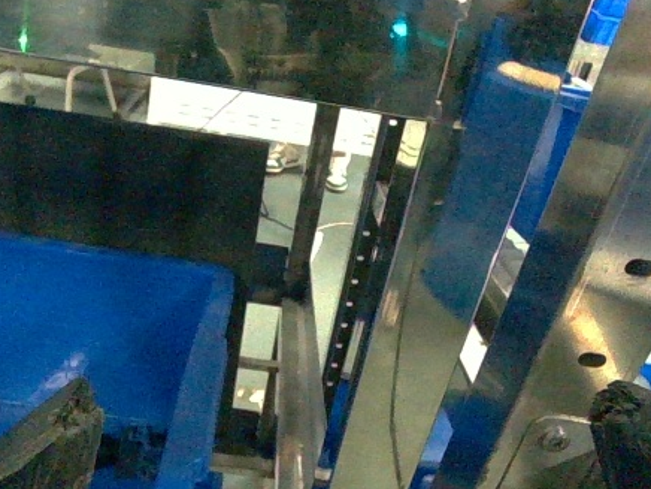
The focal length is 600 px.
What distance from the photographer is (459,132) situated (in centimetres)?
19.1

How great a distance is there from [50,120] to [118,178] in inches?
2.67

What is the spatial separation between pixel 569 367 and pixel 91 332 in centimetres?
38.5

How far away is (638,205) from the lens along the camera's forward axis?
0.232 metres

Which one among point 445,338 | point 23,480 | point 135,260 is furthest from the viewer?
point 135,260

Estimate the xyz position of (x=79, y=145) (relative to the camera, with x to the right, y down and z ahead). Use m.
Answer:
(-0.195, -0.078, 0.465)

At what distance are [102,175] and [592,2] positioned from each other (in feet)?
1.292

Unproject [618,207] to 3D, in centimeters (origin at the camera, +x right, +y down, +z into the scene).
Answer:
(11.0, -1.4, 23.3)

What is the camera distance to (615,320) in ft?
0.834

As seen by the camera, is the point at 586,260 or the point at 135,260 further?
the point at 135,260

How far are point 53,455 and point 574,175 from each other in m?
0.235

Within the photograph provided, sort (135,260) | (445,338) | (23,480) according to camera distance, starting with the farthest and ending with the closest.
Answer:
(135,260) → (445,338) → (23,480)

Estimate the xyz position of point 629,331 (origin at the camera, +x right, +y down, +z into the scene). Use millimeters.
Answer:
(127, 36, 256)

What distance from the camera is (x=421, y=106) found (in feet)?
0.612

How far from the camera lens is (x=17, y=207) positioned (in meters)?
0.479

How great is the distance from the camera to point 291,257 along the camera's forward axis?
982mm

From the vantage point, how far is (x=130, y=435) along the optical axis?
47.1 cm

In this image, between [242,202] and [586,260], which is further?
[242,202]

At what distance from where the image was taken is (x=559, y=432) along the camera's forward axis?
11.25 inches

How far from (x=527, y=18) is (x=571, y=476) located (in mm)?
227

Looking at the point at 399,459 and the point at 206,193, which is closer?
the point at 399,459

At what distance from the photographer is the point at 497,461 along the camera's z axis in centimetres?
29.9

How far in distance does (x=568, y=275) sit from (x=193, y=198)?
315 millimetres
